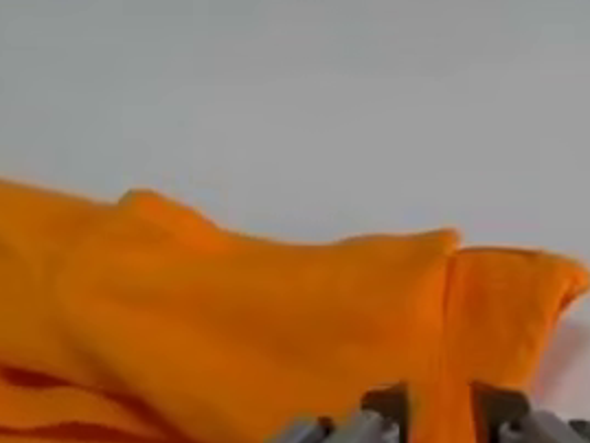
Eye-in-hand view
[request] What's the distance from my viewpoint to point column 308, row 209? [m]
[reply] 0.358
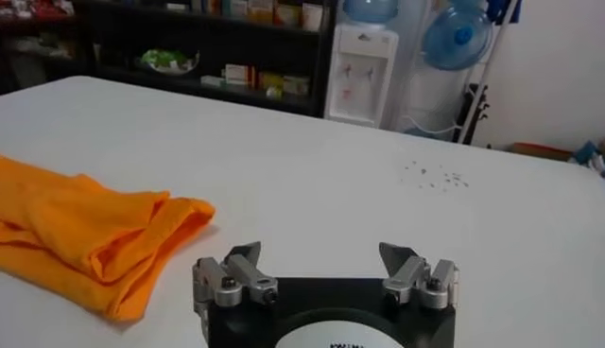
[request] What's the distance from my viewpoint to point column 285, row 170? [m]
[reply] 0.507
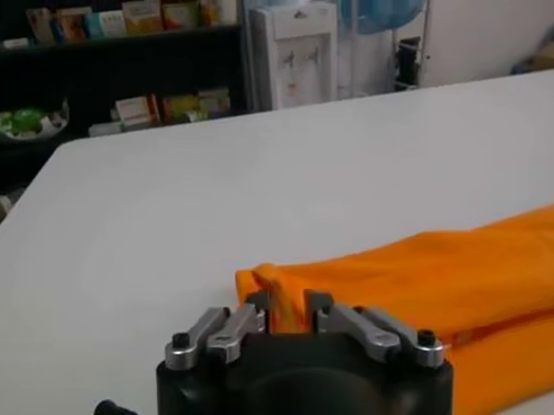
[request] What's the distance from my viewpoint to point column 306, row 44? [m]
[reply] 1.500
